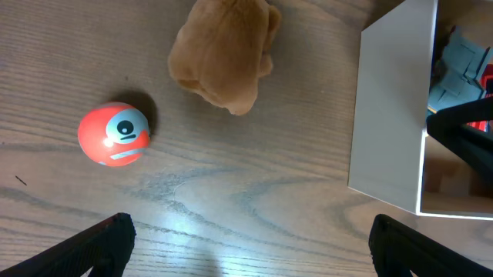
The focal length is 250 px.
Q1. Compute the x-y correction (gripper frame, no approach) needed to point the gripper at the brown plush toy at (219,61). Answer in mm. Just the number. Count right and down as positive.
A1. (-23, -40)

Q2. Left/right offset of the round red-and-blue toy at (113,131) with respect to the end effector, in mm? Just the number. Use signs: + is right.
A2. -112

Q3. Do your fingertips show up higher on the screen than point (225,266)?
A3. yes

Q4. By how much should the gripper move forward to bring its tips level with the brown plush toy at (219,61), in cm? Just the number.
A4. 13.6

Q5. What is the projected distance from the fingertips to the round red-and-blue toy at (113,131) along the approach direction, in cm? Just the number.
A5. 11.7

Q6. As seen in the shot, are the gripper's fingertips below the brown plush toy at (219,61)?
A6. yes

